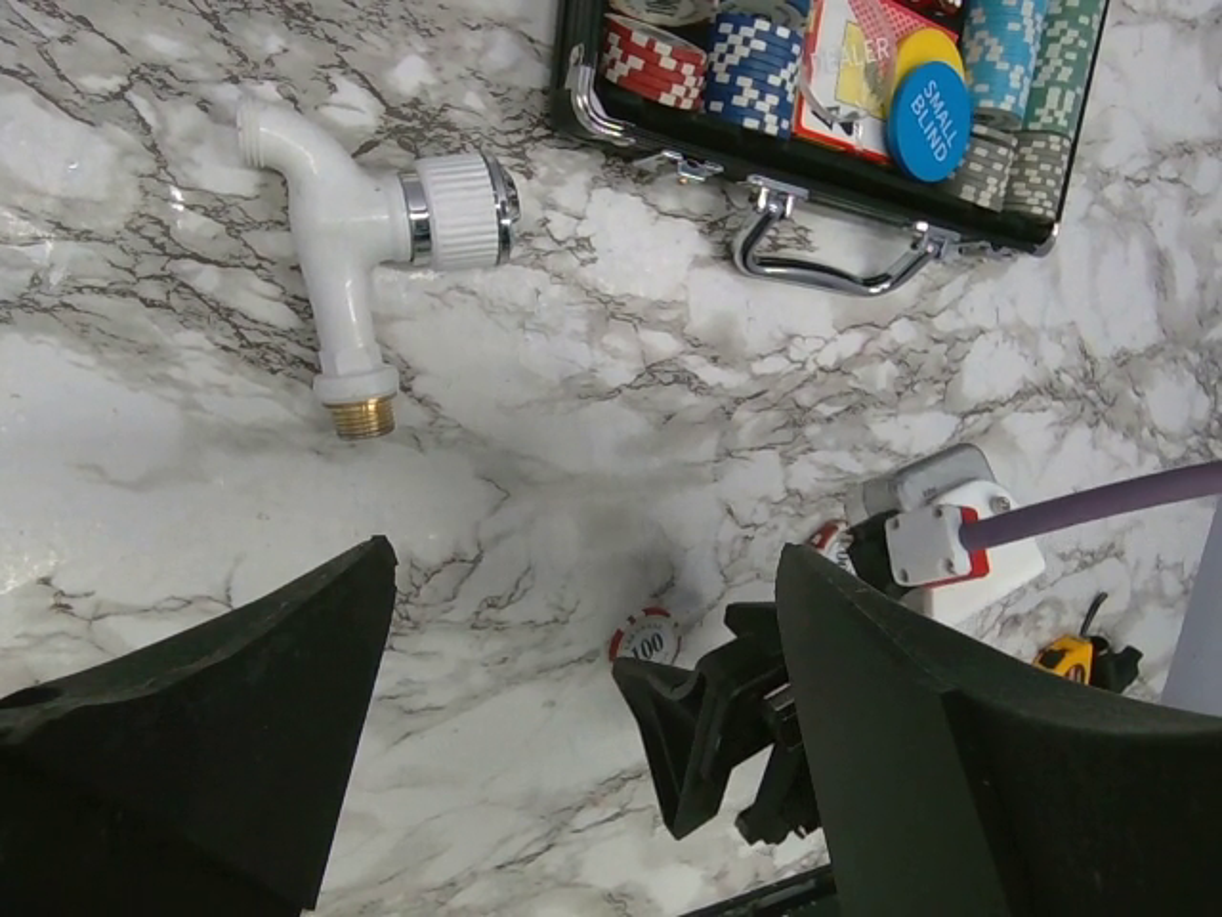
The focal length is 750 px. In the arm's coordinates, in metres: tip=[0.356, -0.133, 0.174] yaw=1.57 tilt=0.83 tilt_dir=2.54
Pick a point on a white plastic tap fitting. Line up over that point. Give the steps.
White plastic tap fitting: at (443, 214)
Going straight down, the gripper lands at: (379, 440)
Gap right in the picture ≈ 0.017 m
Gap up in the picture ≈ 0.078 m
Picture right, in the arm's axes = (cos(yaw), sin(yaw)) = (cos(1.57), sin(1.57)) = (0.001, 1.000)
Picture up, in the arm's axes = (-sin(yaw), cos(yaw)) = (-1.000, 0.001)
Move = gap right × picture right + gap up × picture up = 0.017 × (0.001, 1.000) + 0.078 × (-1.000, 0.001) = (-0.078, 0.017) m
Goal = tip + move = (0.356, -0.133) + (-0.078, 0.017) = (0.278, -0.116) m
Distance to move = √((-0.078)² + 0.017²) = 0.080 m
Lined up before the move (within 0.02 m)? 0.080 ≥ 0.02, so no
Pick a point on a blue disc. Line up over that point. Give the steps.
Blue disc: at (930, 106)
Going straight down, the gripper lands at: (379, 440)
Gap right in the picture ≈ 0.238 m
Gap up in the picture ≈ 0.134 m
Picture right, in the arm's axes = (cos(yaw), sin(yaw)) = (cos(1.57), sin(1.57)) = (0.001, 1.000)
Picture up, in the arm's axes = (-sin(yaw), cos(yaw)) = (-1.000, 0.001)
Move = gap right × picture right + gap up × picture up = 0.238 × (0.001, 1.000) + 0.134 × (-1.000, 0.001) = (-0.134, 0.238) m
Goal = tip + move = (0.356, -0.133) + (-0.134, 0.238) = (0.222, 0.105) m
Distance to move = √((-0.134)² + 0.238²) = 0.273 m
Lined up before the move (within 0.02 m)? 0.273 ≥ 0.02, so no
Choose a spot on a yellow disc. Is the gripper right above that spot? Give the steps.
Yellow disc: at (927, 46)
Going straight down, the gripper lands at: (379, 440)
Gap right in the picture ≈ 0.240 m
Gap up in the picture ≈ 0.160 m
Picture right, in the arm's axes = (cos(yaw), sin(yaw)) = (cos(1.57), sin(1.57)) = (0.001, 1.000)
Picture up, in the arm's axes = (-sin(yaw), cos(yaw)) = (-1.000, 0.001)
Move = gap right × picture right + gap up × picture up = 0.240 × (0.001, 1.000) + 0.160 × (-1.000, 0.001) = (-0.160, 0.240) m
Goal = tip + move = (0.356, -0.133) + (-0.160, 0.240) = (0.196, 0.107) m
Distance to move = √((-0.160)² + 0.240²) = 0.288 m
Lined up (within 0.02 m)? 0.288 ≥ 0.02, so no
